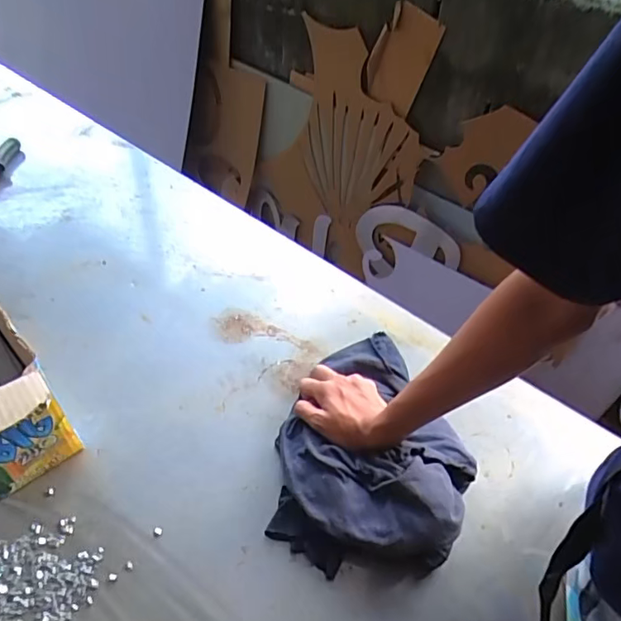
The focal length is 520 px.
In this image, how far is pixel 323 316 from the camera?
74.4 cm

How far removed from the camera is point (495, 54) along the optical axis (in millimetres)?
1088

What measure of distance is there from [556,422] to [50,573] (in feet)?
1.959

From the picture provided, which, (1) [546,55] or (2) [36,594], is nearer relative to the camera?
(2) [36,594]

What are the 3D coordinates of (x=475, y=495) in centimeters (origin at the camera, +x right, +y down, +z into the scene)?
(18.8, 21.0, 58.2)

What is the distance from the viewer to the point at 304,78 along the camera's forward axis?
1.515 metres

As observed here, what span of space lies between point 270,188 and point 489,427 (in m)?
1.267

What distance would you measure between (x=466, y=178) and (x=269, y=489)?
0.980 m

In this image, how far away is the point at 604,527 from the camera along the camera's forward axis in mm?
434

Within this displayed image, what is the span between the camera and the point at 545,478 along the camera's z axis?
1.972ft

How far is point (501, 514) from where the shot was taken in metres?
0.569

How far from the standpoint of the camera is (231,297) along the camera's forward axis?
2.478ft

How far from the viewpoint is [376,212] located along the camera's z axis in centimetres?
150.3

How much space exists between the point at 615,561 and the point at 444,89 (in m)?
1.057

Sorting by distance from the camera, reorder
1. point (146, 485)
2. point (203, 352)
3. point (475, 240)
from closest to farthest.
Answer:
1. point (146, 485)
2. point (203, 352)
3. point (475, 240)

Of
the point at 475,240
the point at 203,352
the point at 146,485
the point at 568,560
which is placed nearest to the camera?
the point at 568,560

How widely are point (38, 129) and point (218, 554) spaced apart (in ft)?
2.996

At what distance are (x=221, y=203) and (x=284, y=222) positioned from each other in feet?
2.766

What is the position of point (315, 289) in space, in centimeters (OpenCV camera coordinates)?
(0.8, -3.0, 77.0)

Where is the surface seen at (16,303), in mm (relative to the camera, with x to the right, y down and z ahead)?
(-416, -10, 745)

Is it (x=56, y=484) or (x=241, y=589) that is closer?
(x=241, y=589)

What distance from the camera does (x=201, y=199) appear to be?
0.917 m
